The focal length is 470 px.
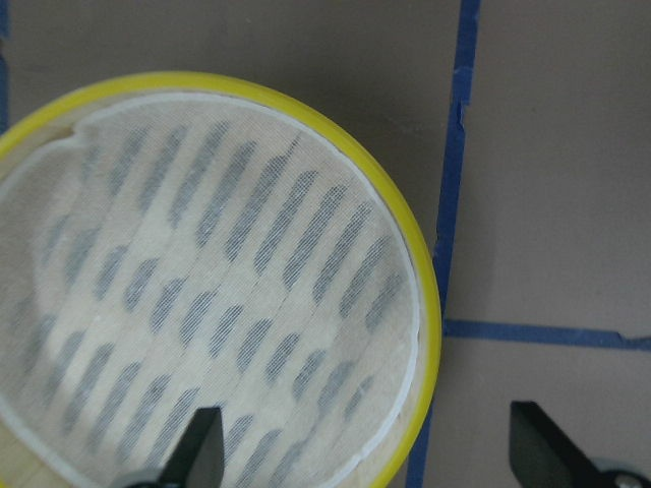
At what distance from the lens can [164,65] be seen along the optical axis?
24.0cm

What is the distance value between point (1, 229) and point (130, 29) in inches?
4.56

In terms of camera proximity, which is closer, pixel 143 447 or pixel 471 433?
pixel 143 447

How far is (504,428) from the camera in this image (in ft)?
0.877

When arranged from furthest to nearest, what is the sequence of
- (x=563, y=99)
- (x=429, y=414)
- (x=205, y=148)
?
1. (x=429, y=414)
2. (x=563, y=99)
3. (x=205, y=148)

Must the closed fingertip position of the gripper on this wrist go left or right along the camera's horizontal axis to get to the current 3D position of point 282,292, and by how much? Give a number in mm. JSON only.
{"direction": "left", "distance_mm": 35}

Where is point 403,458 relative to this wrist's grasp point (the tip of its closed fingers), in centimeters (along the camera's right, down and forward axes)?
(2.3, 4.2, 6.0)

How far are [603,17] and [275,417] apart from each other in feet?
0.858

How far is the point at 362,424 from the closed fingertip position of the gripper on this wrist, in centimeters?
8.3

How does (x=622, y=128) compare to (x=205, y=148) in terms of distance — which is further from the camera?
(x=622, y=128)

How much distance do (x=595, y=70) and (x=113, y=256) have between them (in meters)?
0.259

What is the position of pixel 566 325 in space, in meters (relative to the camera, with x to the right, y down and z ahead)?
(0.129, 0.047, 0.258)

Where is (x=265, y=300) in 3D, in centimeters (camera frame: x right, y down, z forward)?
(-3.3, 3.0, 23.4)

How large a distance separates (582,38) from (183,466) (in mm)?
256

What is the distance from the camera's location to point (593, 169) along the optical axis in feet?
0.804

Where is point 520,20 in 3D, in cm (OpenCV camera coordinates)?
(9.4, -11.0, 23.5)

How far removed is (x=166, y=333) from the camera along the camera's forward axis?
23.7 centimetres

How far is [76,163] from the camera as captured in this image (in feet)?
0.720

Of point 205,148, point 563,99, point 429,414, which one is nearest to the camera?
point 205,148

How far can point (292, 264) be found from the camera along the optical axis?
23.1 cm

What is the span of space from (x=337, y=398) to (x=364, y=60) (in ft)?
0.563

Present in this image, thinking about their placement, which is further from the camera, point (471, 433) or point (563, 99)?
point (471, 433)

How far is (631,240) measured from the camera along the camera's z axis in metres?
0.250

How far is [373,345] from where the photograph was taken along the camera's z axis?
233 mm

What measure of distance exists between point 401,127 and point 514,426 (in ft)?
0.504

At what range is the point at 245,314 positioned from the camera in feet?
0.773

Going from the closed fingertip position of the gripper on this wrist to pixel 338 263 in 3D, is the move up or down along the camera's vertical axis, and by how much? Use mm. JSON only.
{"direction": "up", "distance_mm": 49}
